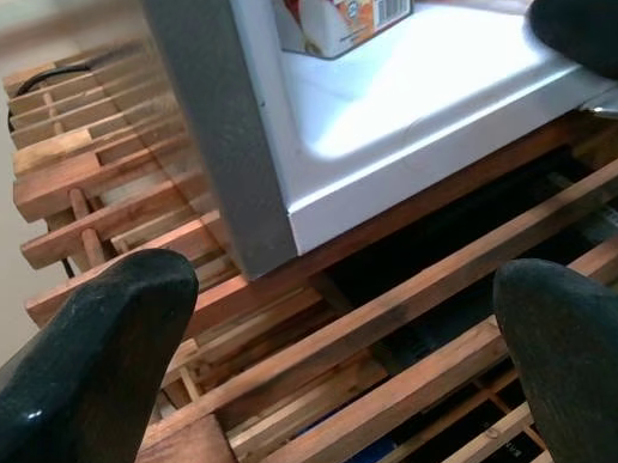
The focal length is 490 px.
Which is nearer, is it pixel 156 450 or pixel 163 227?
pixel 156 450

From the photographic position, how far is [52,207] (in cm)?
27.8

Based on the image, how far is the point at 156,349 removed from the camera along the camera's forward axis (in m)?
0.084

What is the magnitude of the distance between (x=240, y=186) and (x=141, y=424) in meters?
0.095

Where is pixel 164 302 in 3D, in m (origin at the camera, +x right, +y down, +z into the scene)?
(-0.025, 0.012, 0.086)

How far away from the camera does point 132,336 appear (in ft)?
0.238

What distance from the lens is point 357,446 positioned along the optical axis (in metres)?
0.143

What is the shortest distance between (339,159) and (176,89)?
6.7cm

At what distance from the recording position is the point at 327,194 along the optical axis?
0.591 feet

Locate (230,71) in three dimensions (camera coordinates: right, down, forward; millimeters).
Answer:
(-23, -47, 141)

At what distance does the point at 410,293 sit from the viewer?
0.572ft

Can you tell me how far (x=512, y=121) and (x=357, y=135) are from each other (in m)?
0.071

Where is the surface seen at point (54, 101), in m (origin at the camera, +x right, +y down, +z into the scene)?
(-0.218, -0.112, 0.414)

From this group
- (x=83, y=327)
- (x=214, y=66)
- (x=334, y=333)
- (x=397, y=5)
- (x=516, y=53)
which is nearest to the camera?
(x=83, y=327)

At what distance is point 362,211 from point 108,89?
0.880 ft

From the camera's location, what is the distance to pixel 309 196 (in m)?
0.179

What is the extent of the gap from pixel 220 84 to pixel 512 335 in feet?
0.334

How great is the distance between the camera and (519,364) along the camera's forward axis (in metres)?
0.096

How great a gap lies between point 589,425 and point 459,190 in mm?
153

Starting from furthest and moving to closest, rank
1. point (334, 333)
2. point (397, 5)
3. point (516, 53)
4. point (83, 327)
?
point (397, 5)
point (516, 53)
point (334, 333)
point (83, 327)

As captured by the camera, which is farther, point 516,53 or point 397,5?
point 397,5

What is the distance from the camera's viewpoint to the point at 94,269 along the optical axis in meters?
0.213
